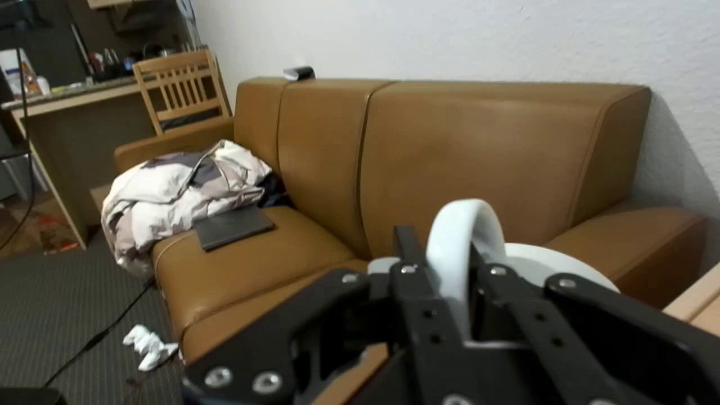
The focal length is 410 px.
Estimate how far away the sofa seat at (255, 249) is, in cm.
120.8
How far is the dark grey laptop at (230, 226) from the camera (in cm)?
128.9
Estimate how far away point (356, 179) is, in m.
1.09
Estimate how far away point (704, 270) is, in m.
0.57
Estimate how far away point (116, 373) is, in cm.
158.3
